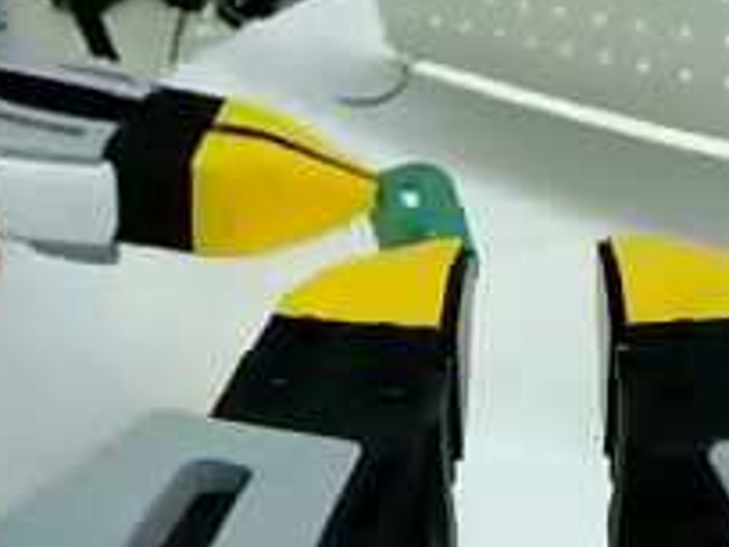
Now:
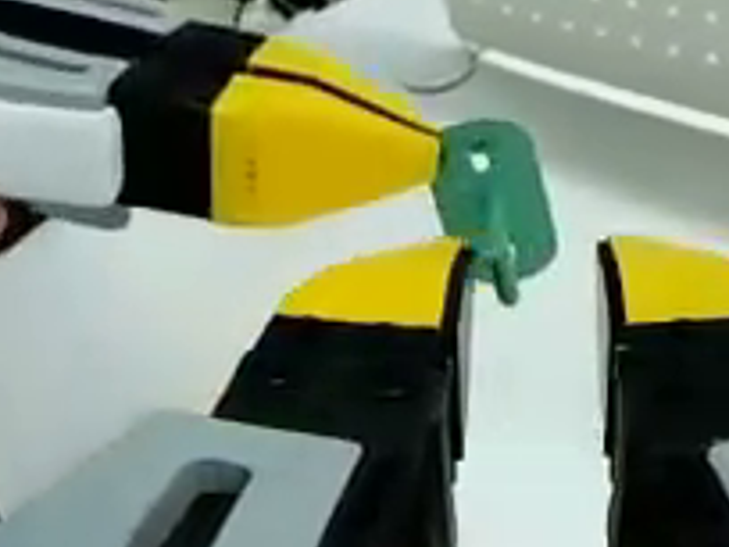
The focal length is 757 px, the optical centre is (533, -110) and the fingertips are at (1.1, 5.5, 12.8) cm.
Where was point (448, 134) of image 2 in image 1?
[382, 176]
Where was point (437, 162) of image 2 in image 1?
[375, 200]
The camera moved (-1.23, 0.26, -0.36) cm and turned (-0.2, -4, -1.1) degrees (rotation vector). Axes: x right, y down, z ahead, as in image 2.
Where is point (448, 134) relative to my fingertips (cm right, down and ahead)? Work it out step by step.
Same point in image 1: (382, 176)
Lens distortion: too large to triangulate
Depth by eye ≈ 15.4 cm
Right of the camera ≈ -1.8 cm
Down from the camera ≈ 5.2 cm
From the fingertips = (right, down, depth) − fingertips = (-1.8, 5.2, 15.4) − (1.1, 5.5, 12.8) = (-2.9, -0.3, 2.6) cm
Would the fingertips close on that exact spot? no
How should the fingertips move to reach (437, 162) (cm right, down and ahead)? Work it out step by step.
Same point in image 1: (375, 200)
Lens distortion: too large to triangulate
Depth by eye ≈ 14.8 cm
Right of the camera ≈ -2.0 cm
Down from the camera ≈ 5.6 cm
From the fingertips = (right, down, depth) − fingertips = (-2.0, 5.6, 14.8) − (1.1, 5.5, 12.8) = (-3.1, 0.1, 2.0) cm
Would the fingertips close on that exact spot? no
